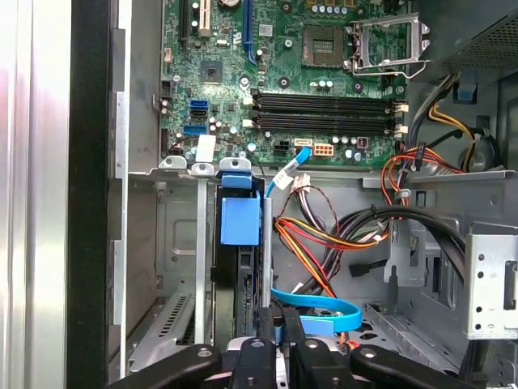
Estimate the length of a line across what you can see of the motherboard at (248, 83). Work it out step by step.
True size ~ 24.4 cm
Edge pixels: (161, 83), (405, 83)
Size in pixels = 405 - 161 = 244 px
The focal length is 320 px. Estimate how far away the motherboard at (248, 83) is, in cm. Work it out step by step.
Depth = focal length * true size / size in pixels = 320 * 24.4 / 244 = 32.0 cm
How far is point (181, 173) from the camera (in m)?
0.192
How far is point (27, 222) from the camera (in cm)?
32.7
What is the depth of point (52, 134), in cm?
32.7
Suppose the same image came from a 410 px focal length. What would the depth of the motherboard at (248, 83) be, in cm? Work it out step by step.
Depth = focal length * true size / size in pixels = 410 * 24.4 / 244 = 41.0 cm
